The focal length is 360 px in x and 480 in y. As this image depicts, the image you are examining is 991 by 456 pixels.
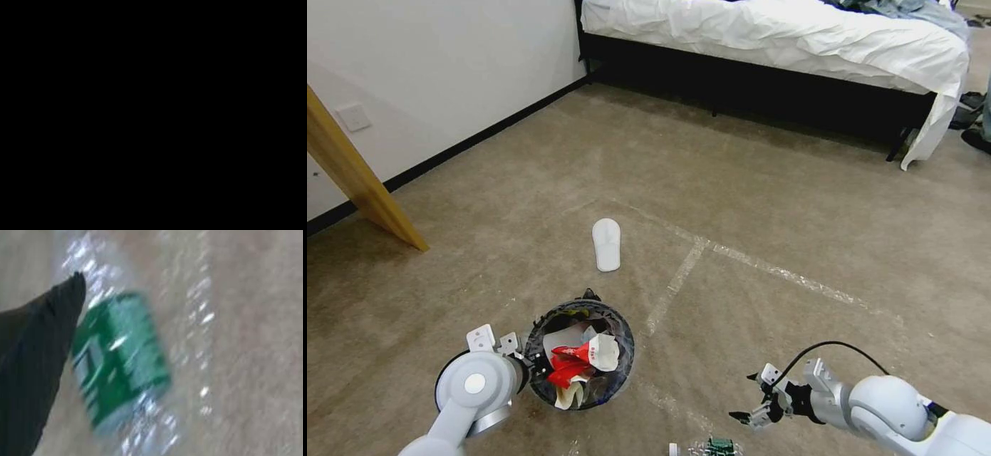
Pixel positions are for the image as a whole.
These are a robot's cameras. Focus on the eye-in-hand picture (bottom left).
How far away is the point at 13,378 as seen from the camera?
0.321ft

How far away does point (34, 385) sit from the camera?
0.11 meters

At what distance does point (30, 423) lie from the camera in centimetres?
10.4

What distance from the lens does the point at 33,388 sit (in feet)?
0.35

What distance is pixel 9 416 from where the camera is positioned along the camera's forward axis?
3.77 inches

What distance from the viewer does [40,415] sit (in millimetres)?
109

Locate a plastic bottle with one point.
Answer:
(115,346)
